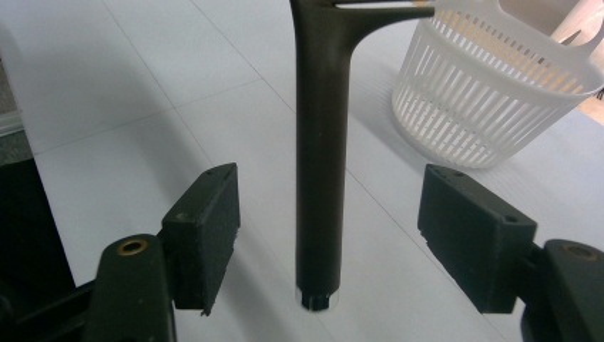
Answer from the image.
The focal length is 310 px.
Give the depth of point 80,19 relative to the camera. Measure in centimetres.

Its depth is about 32.8 centimetres.

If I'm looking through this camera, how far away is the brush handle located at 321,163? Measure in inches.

It's about 3.2 inches away.

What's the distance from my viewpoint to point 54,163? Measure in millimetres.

I'd say 226 millimetres.

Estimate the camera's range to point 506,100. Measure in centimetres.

Depth: 21.2 centimetres.

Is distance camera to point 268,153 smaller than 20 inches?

Yes

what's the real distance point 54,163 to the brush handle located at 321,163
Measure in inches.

Straight line: 9.3 inches.

